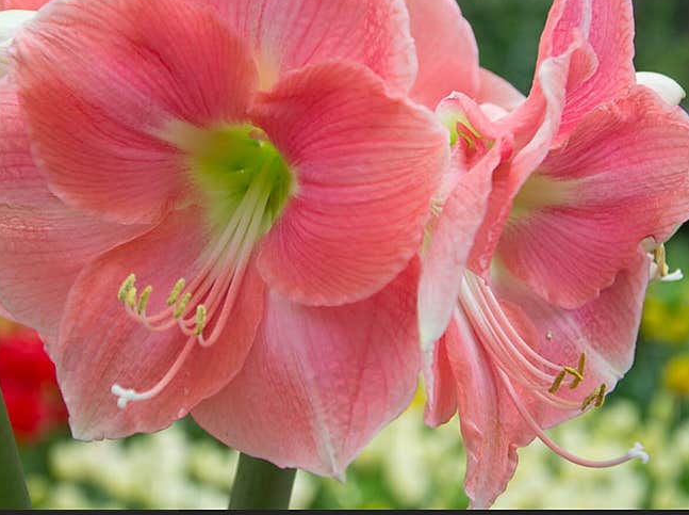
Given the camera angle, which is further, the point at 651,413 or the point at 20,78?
the point at 651,413

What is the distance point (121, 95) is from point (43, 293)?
99mm

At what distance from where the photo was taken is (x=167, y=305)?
0.51 m

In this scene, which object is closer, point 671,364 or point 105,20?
point 105,20

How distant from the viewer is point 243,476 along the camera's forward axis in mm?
509

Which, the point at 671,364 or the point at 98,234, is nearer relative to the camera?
the point at 98,234

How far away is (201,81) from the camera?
1.60ft

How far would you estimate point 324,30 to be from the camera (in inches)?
18.1

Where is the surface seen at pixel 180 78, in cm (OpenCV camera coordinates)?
(-8, -8, 49)

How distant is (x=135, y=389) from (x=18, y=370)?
52.1 inches

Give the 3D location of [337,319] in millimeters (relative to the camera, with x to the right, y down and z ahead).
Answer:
(-3, 28, 486)

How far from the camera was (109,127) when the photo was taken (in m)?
0.49

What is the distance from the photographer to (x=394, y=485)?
1.87m

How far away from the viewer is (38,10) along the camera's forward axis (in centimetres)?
48

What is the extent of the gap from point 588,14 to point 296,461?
0.24m

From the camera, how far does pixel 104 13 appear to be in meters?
0.45

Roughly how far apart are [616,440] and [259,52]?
5.94 ft

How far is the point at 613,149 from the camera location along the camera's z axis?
51 centimetres

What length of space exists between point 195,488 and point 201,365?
1415mm

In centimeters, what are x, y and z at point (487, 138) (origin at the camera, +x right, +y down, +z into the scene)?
(6, -5, 45)

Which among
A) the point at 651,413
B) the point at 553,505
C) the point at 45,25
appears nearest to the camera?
the point at 45,25

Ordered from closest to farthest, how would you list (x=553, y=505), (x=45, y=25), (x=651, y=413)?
(x=45, y=25) → (x=553, y=505) → (x=651, y=413)

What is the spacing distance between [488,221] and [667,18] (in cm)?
697
